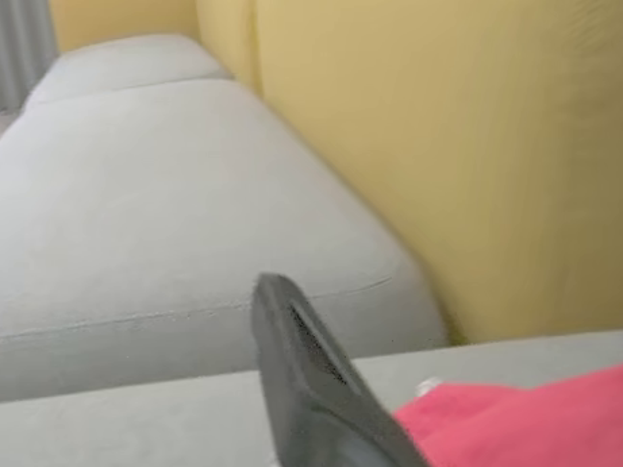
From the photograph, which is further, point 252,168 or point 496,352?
point 252,168

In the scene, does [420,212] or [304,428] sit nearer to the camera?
[304,428]

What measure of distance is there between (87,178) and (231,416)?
1.760 feet

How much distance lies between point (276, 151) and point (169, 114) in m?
0.309

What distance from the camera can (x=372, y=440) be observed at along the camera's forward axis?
0.080 m

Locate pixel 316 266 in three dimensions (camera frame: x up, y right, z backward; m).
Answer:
(-0.029, 0.003, -0.615)

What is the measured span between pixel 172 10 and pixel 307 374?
275.1 cm

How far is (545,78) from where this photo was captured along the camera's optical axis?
53.6cm

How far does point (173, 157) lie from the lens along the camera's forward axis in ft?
2.927

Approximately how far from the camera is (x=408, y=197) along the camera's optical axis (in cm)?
75.3

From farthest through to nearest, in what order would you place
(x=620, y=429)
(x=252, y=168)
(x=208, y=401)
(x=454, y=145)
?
(x=252, y=168) → (x=454, y=145) → (x=208, y=401) → (x=620, y=429)

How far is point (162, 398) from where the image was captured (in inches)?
15.51

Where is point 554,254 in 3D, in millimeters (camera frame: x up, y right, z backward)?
(-16, 176, -573)

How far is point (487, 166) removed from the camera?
1.980 feet

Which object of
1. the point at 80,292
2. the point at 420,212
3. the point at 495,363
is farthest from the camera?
the point at 420,212

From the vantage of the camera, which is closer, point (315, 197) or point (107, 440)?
point (107, 440)

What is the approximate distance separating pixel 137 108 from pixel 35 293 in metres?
0.706

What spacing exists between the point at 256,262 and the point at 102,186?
10.91 inches

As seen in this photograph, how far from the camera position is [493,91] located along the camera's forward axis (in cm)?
58.0

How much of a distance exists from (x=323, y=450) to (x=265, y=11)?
1.411 meters

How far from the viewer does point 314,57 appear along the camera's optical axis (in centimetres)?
107.5

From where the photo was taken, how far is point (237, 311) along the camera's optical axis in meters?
0.572

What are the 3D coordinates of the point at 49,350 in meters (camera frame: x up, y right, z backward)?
(-0.101, -0.220, -0.537)
